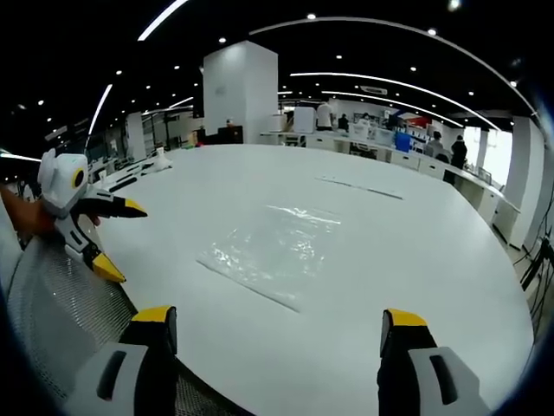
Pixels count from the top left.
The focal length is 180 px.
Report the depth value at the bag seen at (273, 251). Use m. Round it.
0.3 m

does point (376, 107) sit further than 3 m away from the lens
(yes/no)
Yes

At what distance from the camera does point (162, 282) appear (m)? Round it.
0.2 m

